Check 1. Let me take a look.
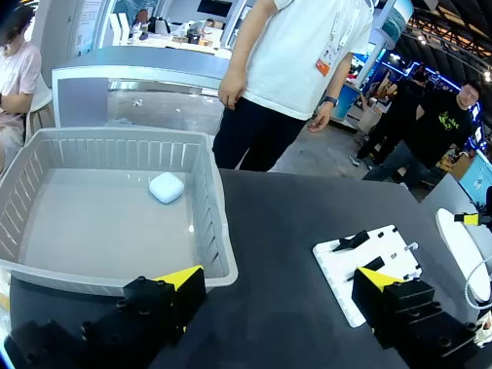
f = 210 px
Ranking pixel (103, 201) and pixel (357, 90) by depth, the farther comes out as pixel (357, 90).
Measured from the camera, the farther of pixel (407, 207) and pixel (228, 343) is pixel (407, 207).
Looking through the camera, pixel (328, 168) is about 79.8 in away.
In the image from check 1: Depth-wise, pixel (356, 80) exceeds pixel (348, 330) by 100.0 in.
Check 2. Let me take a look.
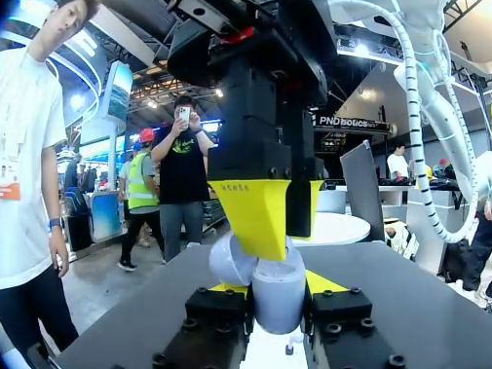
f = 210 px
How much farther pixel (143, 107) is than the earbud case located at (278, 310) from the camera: 220.6 in.
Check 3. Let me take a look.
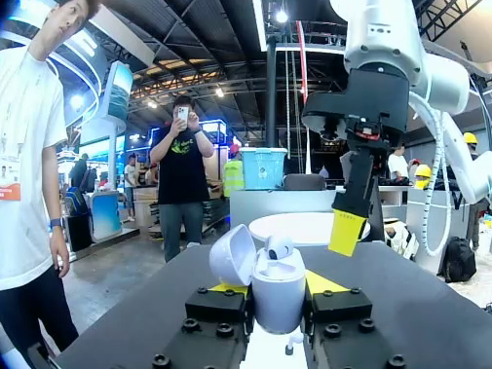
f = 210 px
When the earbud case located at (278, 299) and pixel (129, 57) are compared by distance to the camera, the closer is the earbud case located at (278, 299).
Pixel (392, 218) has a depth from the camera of 73.4 in.
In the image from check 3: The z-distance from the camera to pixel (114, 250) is 93.1 in.
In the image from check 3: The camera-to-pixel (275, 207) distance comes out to 53.8 in.
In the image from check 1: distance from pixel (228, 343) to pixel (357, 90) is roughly 138.8 in
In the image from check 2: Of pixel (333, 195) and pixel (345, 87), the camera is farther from pixel (345, 87).
